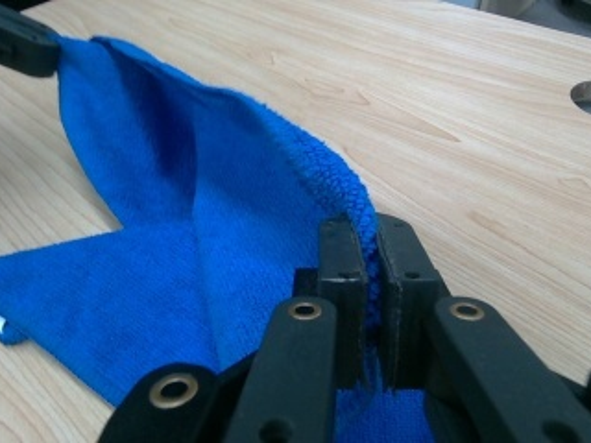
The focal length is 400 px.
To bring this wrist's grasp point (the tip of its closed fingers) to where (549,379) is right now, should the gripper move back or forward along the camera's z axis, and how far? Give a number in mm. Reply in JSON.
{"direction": "back", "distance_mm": 59}

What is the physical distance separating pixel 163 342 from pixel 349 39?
299 millimetres

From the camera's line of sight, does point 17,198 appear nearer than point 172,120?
No

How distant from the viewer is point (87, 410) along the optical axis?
6.85 inches

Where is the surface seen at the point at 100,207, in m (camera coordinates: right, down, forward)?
(-0.117, -0.008, 0.252)

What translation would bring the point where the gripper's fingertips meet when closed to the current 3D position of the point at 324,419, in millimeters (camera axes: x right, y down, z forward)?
(-14, 18, -63)

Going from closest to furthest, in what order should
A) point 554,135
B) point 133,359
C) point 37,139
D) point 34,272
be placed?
1. point 133,359
2. point 34,272
3. point 554,135
4. point 37,139

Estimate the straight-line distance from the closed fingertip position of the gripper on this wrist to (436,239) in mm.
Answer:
112

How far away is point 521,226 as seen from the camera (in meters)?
0.206

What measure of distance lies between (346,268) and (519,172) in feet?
0.646

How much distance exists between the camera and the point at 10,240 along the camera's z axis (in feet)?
0.796

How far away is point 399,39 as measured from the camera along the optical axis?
34.8cm

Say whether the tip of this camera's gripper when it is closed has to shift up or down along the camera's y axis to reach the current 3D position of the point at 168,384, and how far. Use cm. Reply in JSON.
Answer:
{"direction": "down", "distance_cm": 1.7}

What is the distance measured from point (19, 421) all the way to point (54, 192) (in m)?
0.141

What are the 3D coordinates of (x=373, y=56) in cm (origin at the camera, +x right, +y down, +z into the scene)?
(6.7, -14.0, 33.4)

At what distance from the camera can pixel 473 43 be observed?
333mm

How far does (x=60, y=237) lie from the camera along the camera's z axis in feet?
0.788

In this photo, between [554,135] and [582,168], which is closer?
[582,168]

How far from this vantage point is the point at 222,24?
401mm

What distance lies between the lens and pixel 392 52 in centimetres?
33.5

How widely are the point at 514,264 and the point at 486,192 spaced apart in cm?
5.0

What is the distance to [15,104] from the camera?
341mm

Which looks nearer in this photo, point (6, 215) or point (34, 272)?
point (34, 272)

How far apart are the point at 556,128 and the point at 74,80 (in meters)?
0.302

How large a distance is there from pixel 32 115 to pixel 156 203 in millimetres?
176

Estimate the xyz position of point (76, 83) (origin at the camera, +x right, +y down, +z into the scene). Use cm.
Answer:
(-12.6, -8.0, 24.2)

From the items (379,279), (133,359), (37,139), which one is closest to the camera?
(379,279)
